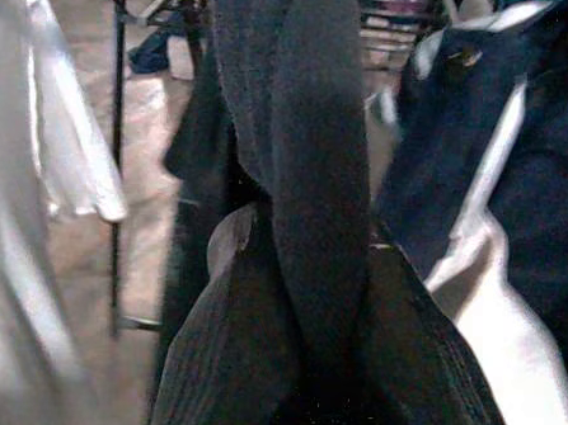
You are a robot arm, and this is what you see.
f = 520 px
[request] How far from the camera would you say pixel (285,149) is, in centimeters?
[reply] 6.1cm
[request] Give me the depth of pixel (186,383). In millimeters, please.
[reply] 56mm
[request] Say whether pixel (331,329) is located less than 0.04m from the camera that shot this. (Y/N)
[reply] N
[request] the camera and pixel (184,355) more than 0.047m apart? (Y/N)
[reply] Y
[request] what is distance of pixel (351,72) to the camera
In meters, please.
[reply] 0.060m
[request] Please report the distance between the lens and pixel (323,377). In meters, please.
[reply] 0.063m
